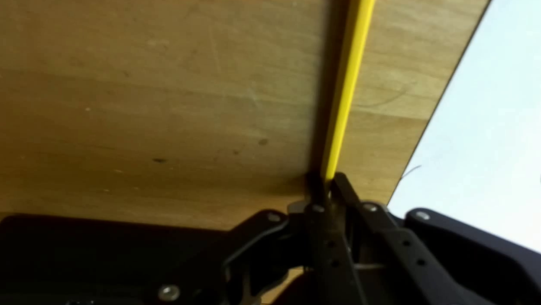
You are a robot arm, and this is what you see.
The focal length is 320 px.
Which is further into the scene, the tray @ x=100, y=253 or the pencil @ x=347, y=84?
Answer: The tray
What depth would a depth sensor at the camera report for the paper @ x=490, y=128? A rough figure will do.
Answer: Roughly 14 cm
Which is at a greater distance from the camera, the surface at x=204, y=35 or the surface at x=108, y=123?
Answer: The surface at x=108, y=123
